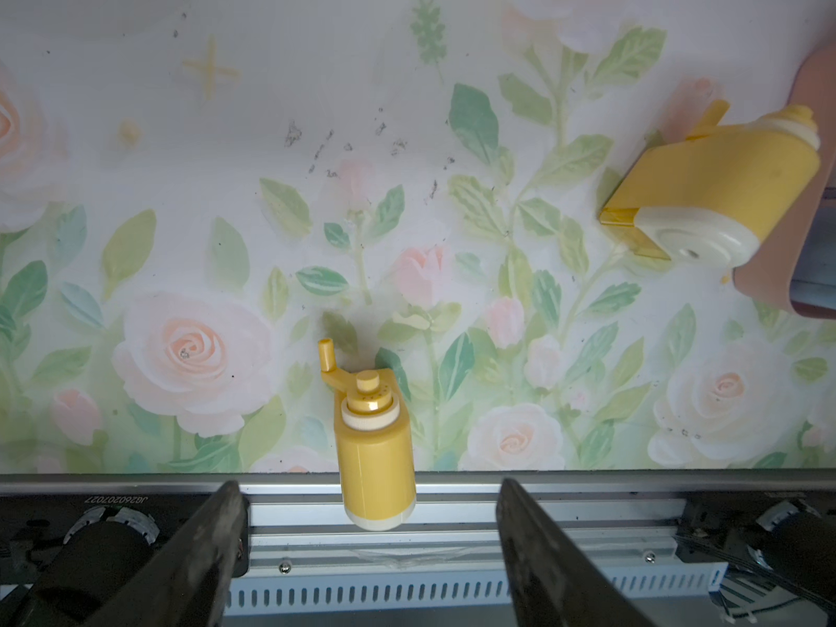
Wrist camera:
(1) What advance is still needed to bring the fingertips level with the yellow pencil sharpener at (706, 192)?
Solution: 142 mm
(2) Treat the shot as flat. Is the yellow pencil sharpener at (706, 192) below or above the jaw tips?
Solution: Above
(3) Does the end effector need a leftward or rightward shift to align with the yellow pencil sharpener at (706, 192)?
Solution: Right
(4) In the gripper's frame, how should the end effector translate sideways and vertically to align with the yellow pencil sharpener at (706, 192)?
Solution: Right: 189 mm, then up: 51 mm
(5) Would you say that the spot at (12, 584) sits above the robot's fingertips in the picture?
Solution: No
